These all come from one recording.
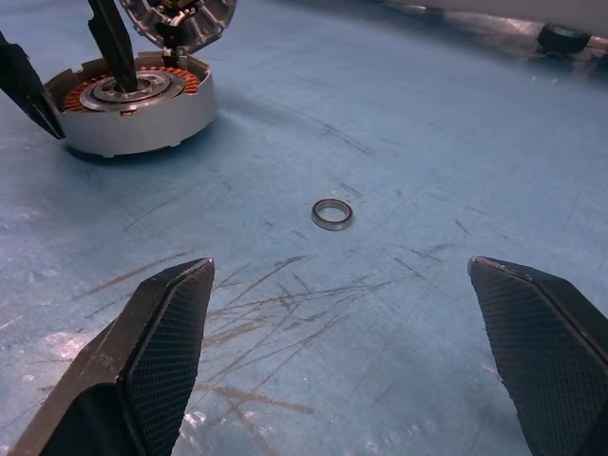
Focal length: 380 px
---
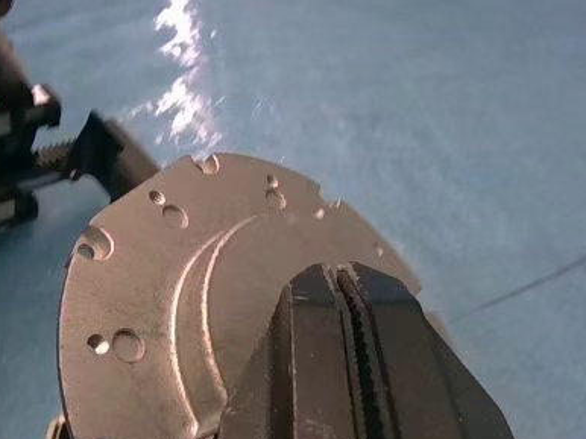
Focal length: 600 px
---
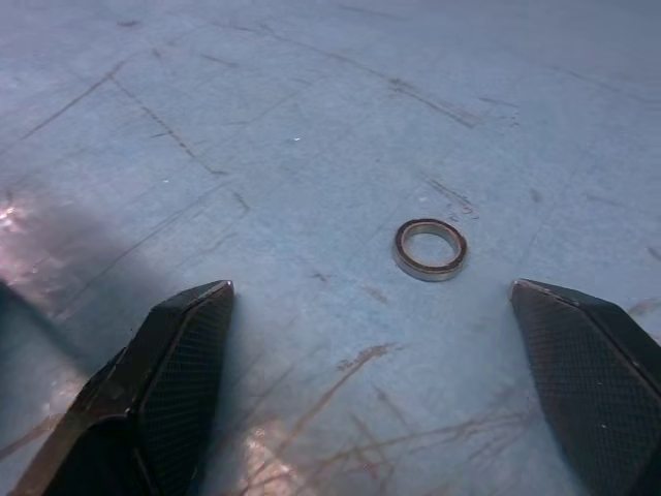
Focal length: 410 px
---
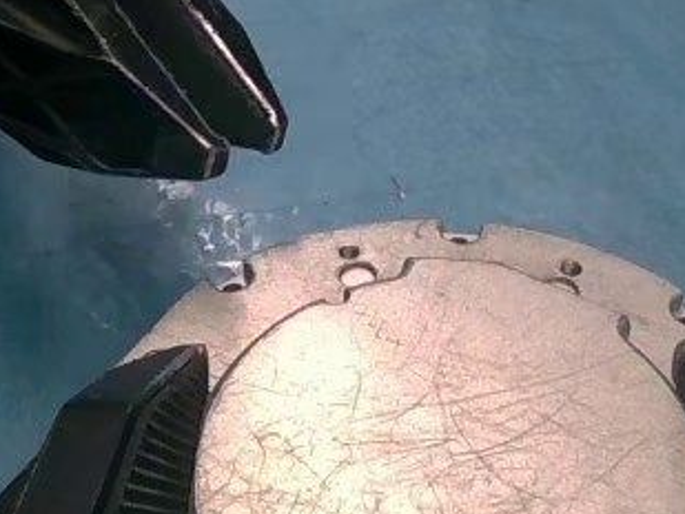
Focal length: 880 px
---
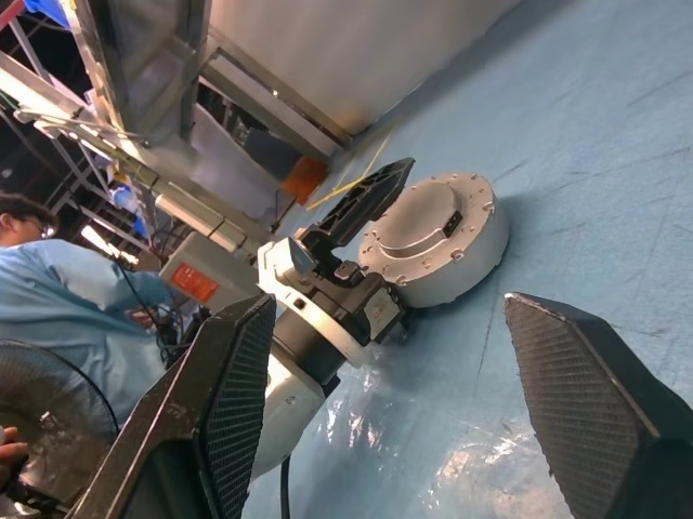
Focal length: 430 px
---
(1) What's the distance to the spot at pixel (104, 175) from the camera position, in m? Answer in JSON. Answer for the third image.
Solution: {"estimate_m": 0.138}
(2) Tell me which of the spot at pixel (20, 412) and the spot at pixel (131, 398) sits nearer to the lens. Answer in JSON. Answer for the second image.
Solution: {"estimate": "spot at pixel (131, 398)"}
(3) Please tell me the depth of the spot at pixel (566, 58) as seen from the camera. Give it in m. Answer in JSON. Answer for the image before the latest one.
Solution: {"estimate_m": 0.226}
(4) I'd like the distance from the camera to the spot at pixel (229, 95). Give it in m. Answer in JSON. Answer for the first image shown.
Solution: {"estimate_m": 0.290}
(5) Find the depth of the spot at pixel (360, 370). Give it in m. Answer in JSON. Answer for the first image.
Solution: {"estimate_m": 0.132}
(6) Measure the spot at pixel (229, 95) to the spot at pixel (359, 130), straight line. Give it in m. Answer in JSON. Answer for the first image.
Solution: {"estimate_m": 0.107}
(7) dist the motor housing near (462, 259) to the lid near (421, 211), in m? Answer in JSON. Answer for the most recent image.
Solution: {"estimate_m": 0.050}
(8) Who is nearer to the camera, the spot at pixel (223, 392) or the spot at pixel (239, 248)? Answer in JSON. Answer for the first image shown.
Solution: {"estimate": "spot at pixel (223, 392)"}
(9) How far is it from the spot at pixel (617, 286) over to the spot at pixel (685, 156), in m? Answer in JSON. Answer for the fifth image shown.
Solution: {"estimate_m": 0.070}
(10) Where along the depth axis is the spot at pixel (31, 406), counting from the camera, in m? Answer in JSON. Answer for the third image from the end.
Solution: {"estimate_m": 0.090}
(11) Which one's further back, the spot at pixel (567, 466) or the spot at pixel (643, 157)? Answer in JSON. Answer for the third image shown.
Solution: {"estimate": "spot at pixel (643, 157)"}
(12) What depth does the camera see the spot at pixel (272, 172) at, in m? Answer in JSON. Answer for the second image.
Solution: {"estimate_m": 0.134}
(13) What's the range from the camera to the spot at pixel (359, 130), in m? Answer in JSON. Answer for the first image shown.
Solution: {"estimate_m": 0.261}
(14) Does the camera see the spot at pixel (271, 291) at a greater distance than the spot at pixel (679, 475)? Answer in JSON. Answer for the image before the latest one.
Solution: {"estimate": true}
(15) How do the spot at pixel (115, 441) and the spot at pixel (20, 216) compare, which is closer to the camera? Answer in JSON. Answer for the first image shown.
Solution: {"estimate": "spot at pixel (115, 441)"}
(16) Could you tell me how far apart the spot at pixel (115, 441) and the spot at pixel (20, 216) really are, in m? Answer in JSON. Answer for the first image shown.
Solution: {"estimate_m": 0.163}
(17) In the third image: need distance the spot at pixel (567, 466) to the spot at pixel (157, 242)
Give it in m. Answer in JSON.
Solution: {"estimate_m": 0.116}
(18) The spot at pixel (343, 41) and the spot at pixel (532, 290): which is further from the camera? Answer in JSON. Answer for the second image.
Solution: {"estimate": "spot at pixel (343, 41)"}
